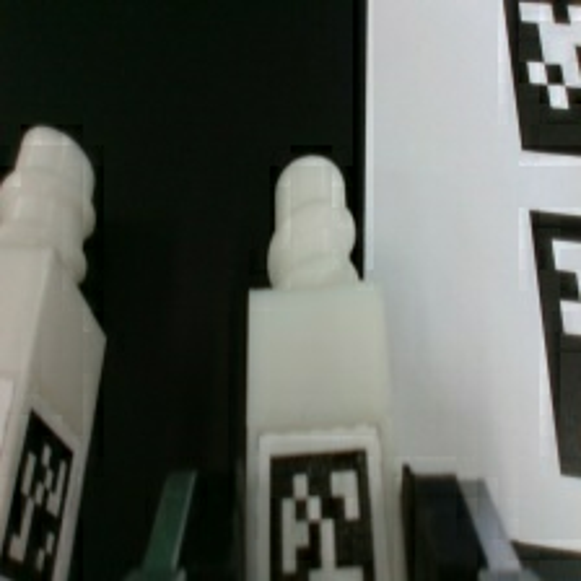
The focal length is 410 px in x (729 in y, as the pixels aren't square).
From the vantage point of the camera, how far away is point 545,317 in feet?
0.401

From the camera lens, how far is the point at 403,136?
14.4 cm

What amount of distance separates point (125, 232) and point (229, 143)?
0.039 m

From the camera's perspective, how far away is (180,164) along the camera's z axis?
0.145 metres

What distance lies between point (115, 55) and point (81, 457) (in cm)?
9.2

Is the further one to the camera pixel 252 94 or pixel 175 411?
pixel 252 94

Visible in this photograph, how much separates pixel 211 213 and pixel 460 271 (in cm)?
8.1

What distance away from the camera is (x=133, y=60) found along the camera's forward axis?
0.160 metres

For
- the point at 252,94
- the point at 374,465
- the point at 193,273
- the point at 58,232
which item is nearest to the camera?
the point at 374,465

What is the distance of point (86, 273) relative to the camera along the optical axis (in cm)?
13.3

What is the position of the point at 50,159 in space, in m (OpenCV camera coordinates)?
(-0.068, -0.020, 0.115)

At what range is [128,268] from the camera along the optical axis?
0.133 meters

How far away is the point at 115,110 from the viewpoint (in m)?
0.153

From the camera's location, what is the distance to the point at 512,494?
10.8 cm

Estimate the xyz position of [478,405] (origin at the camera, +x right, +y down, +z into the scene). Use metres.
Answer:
(0.052, 0.019, 0.115)

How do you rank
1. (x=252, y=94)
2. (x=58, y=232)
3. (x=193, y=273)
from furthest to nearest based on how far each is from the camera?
(x=252, y=94) → (x=193, y=273) → (x=58, y=232)

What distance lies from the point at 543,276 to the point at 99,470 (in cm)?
13.5

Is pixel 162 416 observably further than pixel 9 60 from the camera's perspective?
No

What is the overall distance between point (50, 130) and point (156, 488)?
6.4cm

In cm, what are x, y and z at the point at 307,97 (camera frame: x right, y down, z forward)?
(0.5, -3.9, 15.1)

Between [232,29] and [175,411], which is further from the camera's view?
[232,29]

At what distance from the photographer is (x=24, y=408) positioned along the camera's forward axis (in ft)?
0.295

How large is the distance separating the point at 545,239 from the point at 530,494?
0.157ft
